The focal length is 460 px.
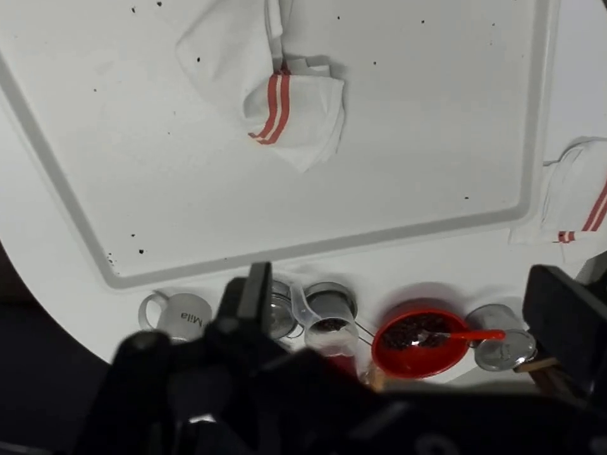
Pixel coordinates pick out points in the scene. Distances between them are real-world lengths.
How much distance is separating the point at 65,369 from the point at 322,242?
776 millimetres

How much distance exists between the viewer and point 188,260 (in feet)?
2.332

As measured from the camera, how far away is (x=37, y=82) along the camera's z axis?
0.561m

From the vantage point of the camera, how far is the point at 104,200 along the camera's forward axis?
0.650 meters

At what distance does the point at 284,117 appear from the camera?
544mm

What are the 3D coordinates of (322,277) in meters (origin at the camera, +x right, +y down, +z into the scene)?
(0.031, 0.079, 0.738)

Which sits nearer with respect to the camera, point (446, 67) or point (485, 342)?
point (446, 67)

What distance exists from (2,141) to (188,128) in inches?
9.27

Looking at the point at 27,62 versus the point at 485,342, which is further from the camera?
the point at 485,342

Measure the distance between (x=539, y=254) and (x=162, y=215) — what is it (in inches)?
22.82

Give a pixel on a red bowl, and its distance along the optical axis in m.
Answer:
(416, 359), 0.796 m

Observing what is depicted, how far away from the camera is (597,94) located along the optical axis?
0.586 metres

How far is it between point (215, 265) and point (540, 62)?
515 mm

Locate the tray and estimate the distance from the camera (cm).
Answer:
(411,145), 61.8 cm

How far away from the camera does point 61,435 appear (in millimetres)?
1203

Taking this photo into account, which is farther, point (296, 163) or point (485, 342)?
point (485, 342)

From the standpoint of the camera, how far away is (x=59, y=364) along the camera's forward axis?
1.093 meters

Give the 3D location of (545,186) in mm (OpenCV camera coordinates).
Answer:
(341, -58, 648)

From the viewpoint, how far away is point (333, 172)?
0.638 meters

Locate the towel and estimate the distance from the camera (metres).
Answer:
(306, 110), 0.550 metres
